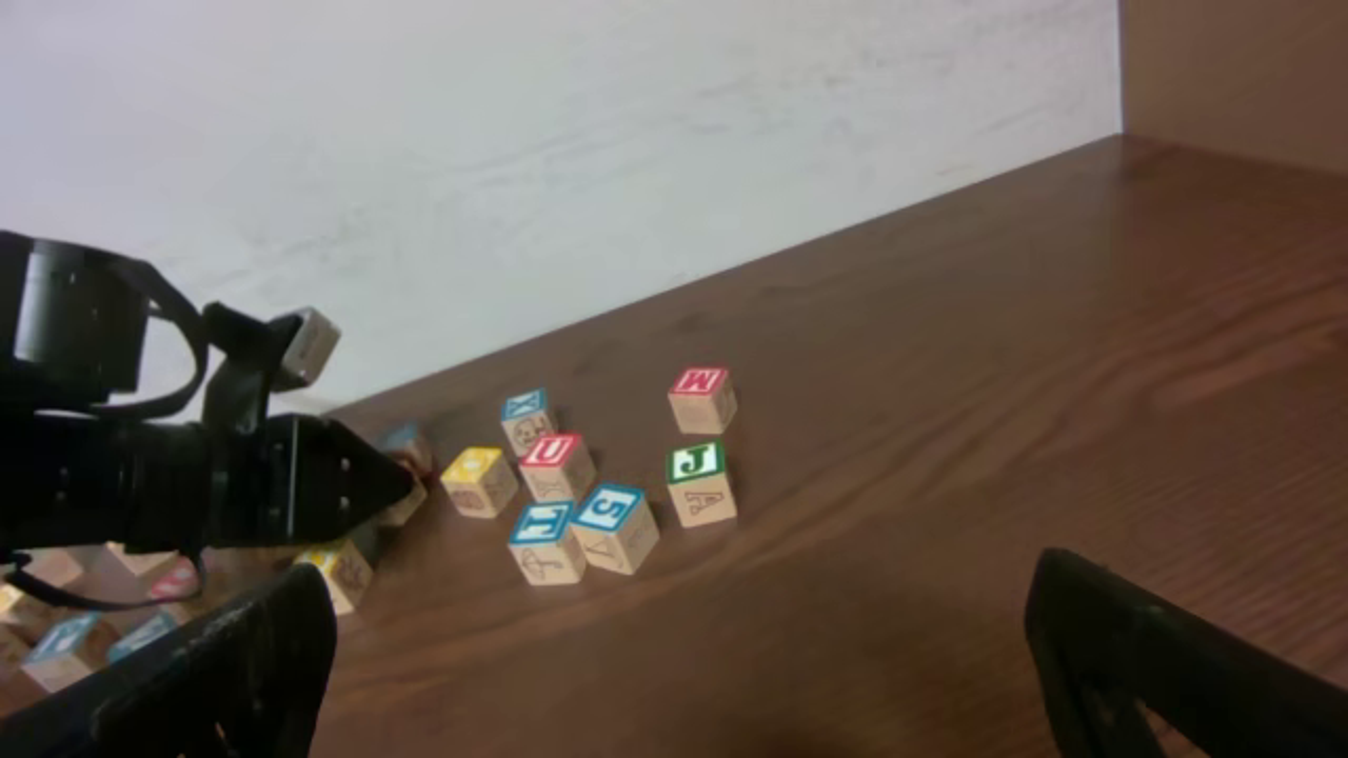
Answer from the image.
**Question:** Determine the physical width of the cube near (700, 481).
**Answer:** Approx. 3.0 cm

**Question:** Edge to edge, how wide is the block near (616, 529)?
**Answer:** Approx. 4.1 cm

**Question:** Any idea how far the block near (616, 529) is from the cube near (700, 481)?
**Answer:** Approx. 4.9 cm

